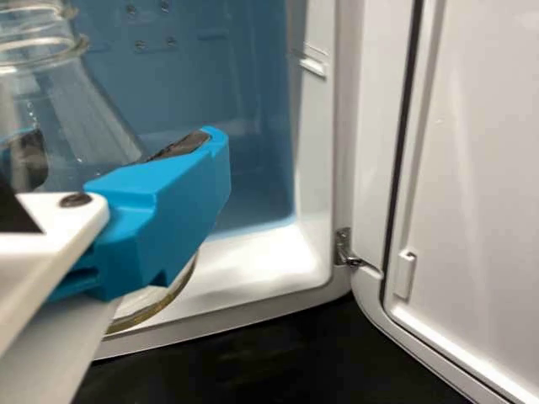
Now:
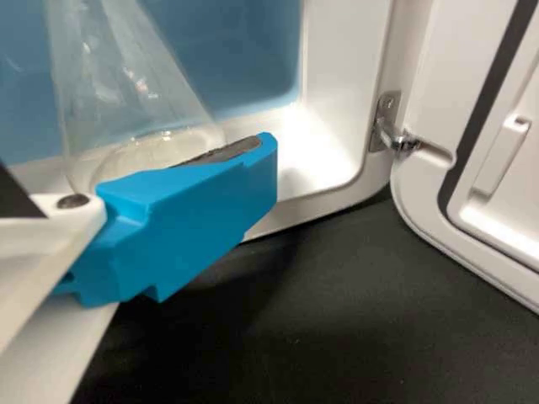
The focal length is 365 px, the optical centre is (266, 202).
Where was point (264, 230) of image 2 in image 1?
[265, 316]
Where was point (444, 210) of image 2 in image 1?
[383, 307]
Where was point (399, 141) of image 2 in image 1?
[350, 259]
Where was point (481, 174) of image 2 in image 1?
[396, 285]
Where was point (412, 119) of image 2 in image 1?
[356, 246]
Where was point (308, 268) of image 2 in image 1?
[294, 346]
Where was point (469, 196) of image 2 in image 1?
[394, 298]
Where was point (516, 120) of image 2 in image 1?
[407, 254]
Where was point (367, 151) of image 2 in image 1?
[334, 264]
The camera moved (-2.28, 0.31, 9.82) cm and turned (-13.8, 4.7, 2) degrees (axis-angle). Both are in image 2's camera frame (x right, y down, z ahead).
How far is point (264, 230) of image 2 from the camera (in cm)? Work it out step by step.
Match in image 1: (265, 316)
Lens distortion: small
Without the rotation = (265, 316) rotated by (13.8, -4.7, -2) degrees = (238, 225)
Shift in x = 238 - 264 = -26 px
Pixels from centre = 238 - 266 = -28 px
Depth = (focal length * move right - pixels from centre * move ahead) / shift = (365 * (-2.28) - (-28) * 9.82) / (-26) = (-832.2 - (-274.96)) / (-26) = -557.24 / (-26) = 21.4 cm
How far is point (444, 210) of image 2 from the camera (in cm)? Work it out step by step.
Match in image 1: (383, 307)
Lens distortion: small
Without the rotation = (383, 307) rotated by (13.8, -4.7, -2) degrees = (349, 212)
Shift in x = 349 - 444 = -95 px
Pixels from centre = 349 - 266 = 83 px
Depth = (focal length * move right - pixels from centre * move ahead) / shift = (365 * (-2.28) - 83 * 9.82) / (-95) = (-832.2 - 815.06) / (-95) = -1647.26 / (-95) = 17.3 cm
